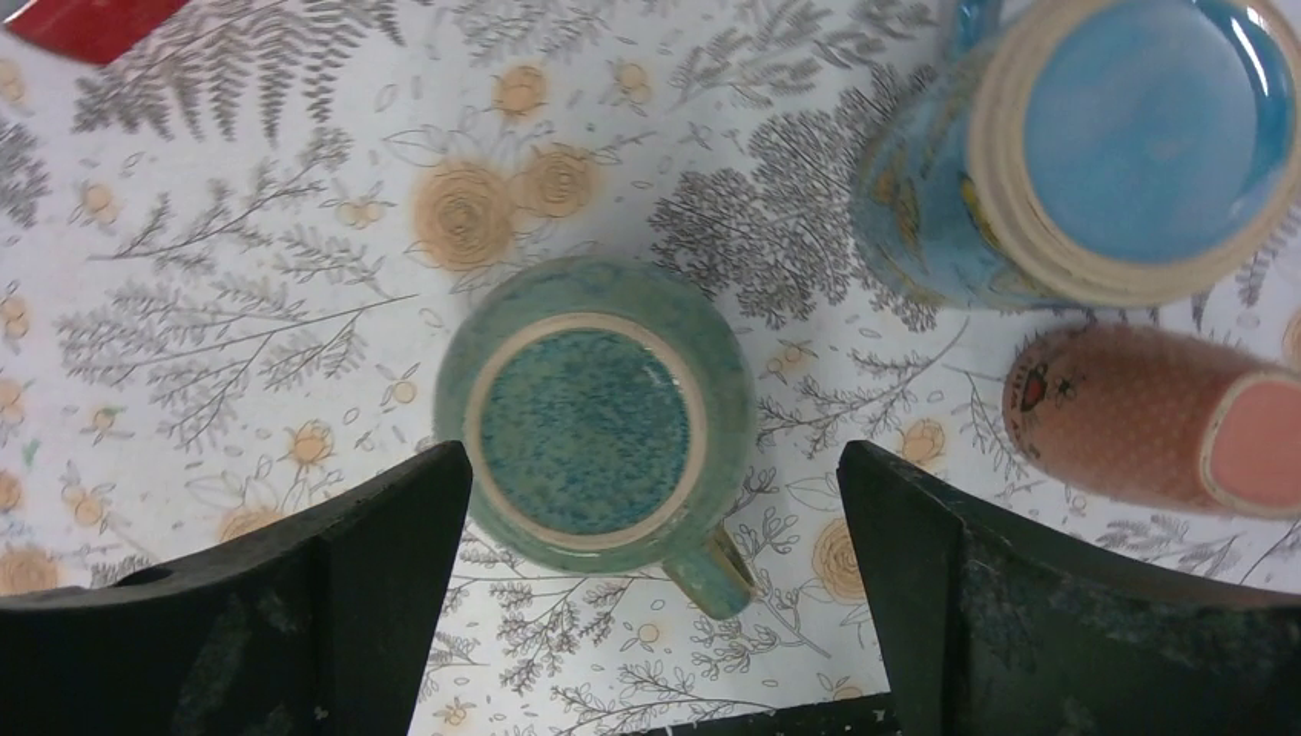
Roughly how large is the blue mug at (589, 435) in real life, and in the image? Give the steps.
True span ≈ 9.7 cm
Edges: (435, 433), (753, 438)
Span in pixels = √((753 - 435)² + (438 - 433)²) = 318 px
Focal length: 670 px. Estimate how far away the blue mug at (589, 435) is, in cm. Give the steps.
Distance = focal length × true span / span in pixels = 670 × 9.7 / 318 = 20.4 cm
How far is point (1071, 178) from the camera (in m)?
0.157
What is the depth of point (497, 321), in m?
0.195
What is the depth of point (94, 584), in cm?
29.1
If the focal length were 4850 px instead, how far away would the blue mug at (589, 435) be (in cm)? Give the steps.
Distance = focal length × true span / span in pixels = 4850 × 9.7 / 318 = 147.9 cm
